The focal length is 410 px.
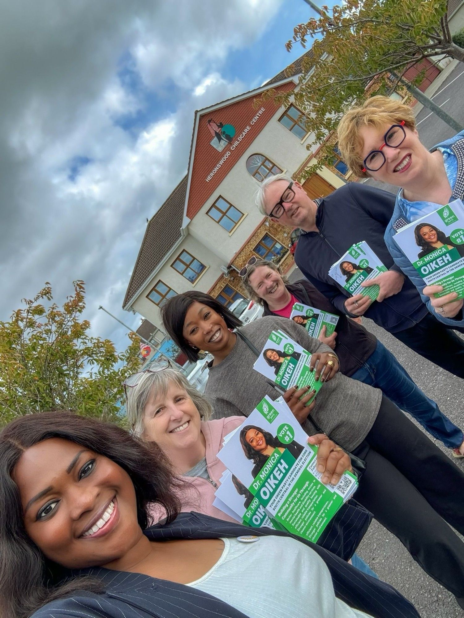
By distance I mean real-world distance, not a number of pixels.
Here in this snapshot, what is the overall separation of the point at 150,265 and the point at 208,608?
25.8 m

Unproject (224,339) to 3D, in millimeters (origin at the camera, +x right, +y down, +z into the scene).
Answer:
(-48, 200, 2713)

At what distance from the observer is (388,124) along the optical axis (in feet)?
7.72

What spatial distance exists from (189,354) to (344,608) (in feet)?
6.11

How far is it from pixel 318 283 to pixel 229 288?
22.3 meters

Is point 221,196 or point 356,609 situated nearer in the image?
point 356,609

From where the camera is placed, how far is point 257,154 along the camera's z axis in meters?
24.2

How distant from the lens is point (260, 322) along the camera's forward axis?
9.33 ft

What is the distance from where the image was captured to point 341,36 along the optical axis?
6352mm

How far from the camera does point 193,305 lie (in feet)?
9.11

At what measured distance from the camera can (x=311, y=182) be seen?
24047 millimetres

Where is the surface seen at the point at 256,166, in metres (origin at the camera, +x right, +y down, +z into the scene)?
(1.43, -8.43, 24.08)

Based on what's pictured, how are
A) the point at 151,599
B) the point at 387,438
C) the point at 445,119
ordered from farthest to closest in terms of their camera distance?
the point at 445,119
the point at 387,438
the point at 151,599

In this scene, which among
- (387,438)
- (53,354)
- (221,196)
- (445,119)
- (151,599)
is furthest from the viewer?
(221,196)

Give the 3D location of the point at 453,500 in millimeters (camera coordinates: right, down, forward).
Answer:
(1322, 1145, 2438)

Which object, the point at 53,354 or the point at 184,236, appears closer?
the point at 53,354

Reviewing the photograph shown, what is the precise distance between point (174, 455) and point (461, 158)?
2.23 meters

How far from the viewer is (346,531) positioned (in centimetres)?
214

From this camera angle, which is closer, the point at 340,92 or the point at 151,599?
the point at 151,599

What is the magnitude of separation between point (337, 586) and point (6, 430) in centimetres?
138

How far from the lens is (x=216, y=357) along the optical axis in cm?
278

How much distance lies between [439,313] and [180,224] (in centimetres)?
2410

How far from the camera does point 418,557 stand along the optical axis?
226cm
